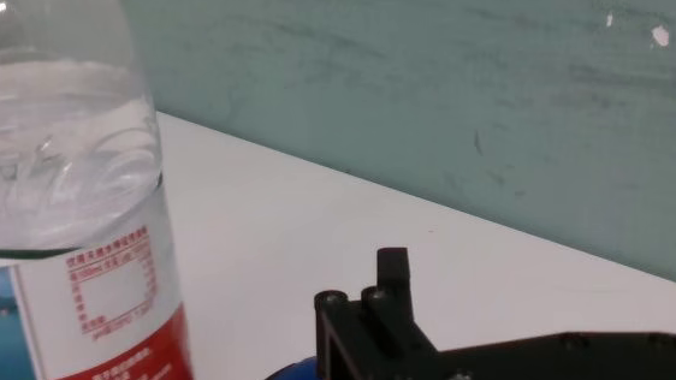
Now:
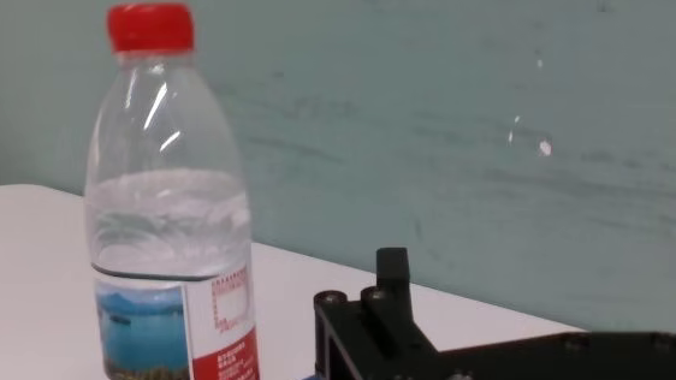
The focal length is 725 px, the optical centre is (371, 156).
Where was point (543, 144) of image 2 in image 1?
[657, 32]
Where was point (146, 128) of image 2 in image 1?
out of view
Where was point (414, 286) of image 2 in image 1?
[471, 217]
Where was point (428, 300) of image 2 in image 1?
[488, 236]
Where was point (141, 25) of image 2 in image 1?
out of view
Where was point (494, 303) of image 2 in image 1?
[576, 245]
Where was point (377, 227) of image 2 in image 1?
[426, 141]
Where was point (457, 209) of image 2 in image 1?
[530, 121]
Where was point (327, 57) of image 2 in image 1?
out of view
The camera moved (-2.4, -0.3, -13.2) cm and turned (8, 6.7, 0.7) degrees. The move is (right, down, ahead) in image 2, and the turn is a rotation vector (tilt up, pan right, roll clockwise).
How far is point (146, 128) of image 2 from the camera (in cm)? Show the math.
In image 1: out of view, so can't triangulate
Depth: about 27.7 cm
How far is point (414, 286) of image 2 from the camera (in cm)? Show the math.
In image 1: (471, 217)
Lens distortion: small
Corrected for the turn = (471, 217) rotated by (-8, -6.7, -0.7) degrees = (388, 319)
Disparity in y = 319 - 286 = 33 px
Pixels from centre = 319 - 156 = 163 px
Depth = (focal length * move down - pixels from centre * move ahead) / disparity = (725 * (-0.3) - 163 * (-13.2)) / 33 = (-217.5 - (-2151.6)) / 33 = 1934.1 / 33 = 58.6 cm
